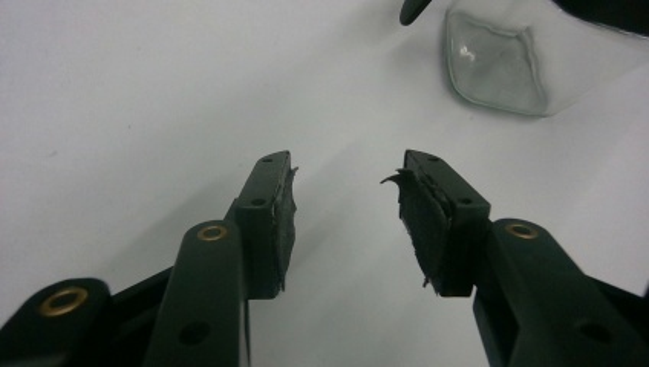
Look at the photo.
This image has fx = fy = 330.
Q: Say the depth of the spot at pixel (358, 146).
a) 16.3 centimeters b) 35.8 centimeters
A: a
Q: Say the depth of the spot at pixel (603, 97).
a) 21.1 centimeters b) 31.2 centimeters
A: a
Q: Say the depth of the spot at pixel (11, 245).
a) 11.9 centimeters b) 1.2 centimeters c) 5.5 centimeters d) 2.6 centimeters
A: a
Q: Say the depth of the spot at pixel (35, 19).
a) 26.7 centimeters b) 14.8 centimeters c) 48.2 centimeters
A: b
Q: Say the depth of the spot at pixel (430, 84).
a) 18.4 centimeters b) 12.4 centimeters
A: a
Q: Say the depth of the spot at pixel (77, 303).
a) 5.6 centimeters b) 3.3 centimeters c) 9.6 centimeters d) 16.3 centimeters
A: a
